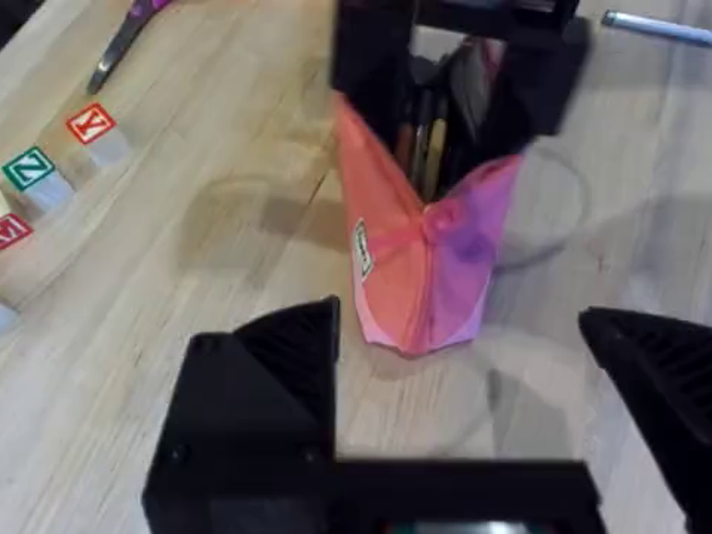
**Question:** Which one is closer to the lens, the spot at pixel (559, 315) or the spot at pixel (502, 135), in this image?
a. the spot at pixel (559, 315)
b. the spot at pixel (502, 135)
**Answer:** b

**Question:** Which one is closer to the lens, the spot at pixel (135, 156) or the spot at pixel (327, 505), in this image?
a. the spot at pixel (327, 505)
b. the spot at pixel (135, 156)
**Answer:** a

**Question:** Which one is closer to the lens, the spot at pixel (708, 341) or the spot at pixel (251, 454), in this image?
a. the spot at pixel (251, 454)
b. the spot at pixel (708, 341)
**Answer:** a

